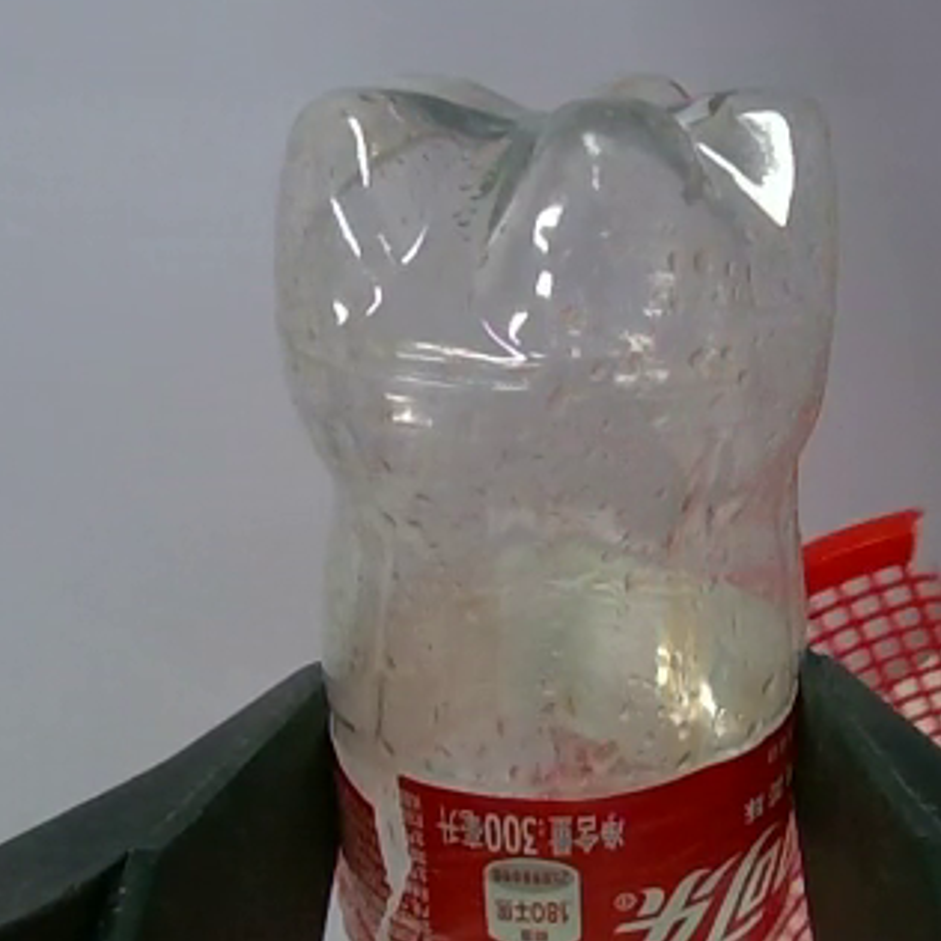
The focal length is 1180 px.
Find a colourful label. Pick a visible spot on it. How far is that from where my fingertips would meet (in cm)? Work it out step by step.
Where the fingertips would meet: pixel (571, 685), depth ≈ 14.9 cm
Colourful label: pixel (644, 894), depth ≈ 12.0 cm
Forward = object depth − fingertip depth = 12.0 − 14.9 = -2.9 cm
Right of the fingertips ≈ 0.8 cm
Down from the fingertips ≈ 1.8 cm
Distance = √(forward² + right² + down²) = √((-2.9)² + 0.8² + 1.8²) = 3.5 cm
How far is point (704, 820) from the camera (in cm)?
12.1
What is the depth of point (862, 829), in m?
0.10
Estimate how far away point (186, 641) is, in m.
0.48
